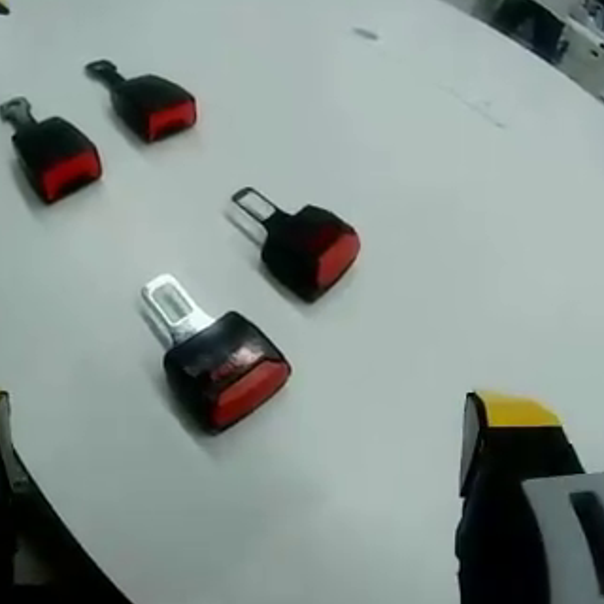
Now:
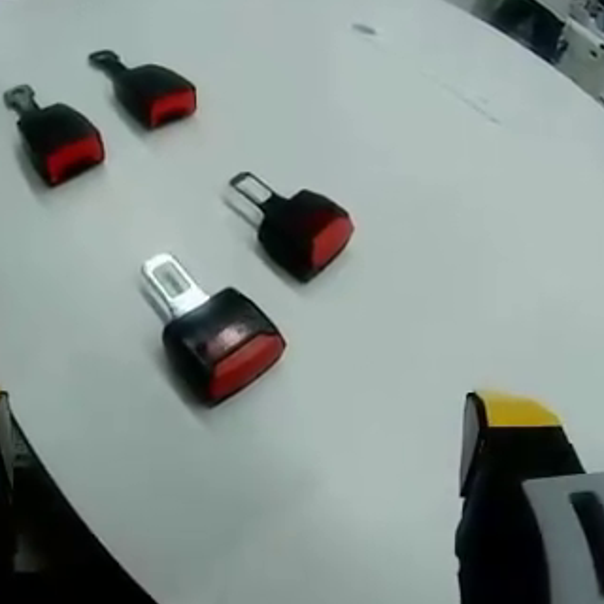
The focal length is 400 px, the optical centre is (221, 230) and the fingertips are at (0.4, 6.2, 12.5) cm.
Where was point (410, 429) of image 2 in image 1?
[416, 445]
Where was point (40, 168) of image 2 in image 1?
[36, 185]
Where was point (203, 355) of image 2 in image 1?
[207, 383]
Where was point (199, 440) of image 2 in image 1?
[200, 468]
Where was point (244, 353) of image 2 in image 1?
[248, 381]
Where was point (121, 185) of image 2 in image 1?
[120, 201]
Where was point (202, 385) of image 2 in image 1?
[205, 413]
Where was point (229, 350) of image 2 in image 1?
[233, 377]
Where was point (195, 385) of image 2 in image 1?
[197, 413]
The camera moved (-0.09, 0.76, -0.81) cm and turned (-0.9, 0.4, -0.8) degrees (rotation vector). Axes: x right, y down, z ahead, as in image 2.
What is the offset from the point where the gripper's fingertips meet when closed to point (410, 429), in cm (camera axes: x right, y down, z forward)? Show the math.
Same point in image 1: (416, 445)
Lens distortion: too large to triangulate
Estimated depth ≈ 19.0 cm
Right of the camera ≈ 10.8 cm
Down from the camera ≈ 11.4 cm
Offset = (right, down, depth) − fingertips = (10.8, 11.4, 19.0) − (0.4, 6.2, 12.5) = (10.4, 5.2, 6.5) cm
Is that point where the fingertips would close? no
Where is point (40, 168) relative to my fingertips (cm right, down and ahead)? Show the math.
Same point in image 1: (36, 185)
Lens distortion: too large to triangulate
Estimated depth ≈ 26.9 cm
Right of the camera ≈ -13.2 cm
Down from the camera ≈ -4.5 cm
Offset = (right, down, depth) − fingertips = (-13.2, -4.5, 26.9) − (0.4, 6.2, 12.5) = (-13.6, -10.7, 14.4) cm
Is that point where the fingertips would close? no
